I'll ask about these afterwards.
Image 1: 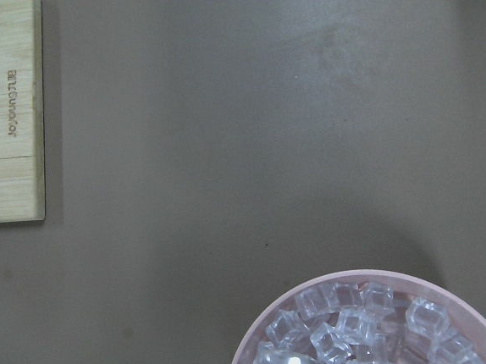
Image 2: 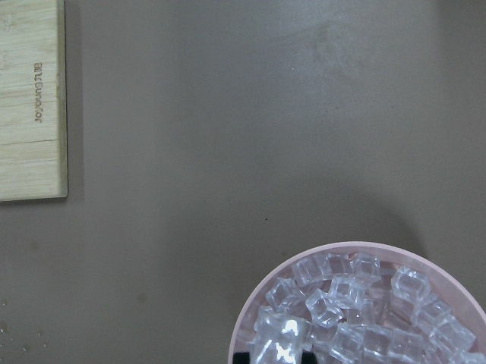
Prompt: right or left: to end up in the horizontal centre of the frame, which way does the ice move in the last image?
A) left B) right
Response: A

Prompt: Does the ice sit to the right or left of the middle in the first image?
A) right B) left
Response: A

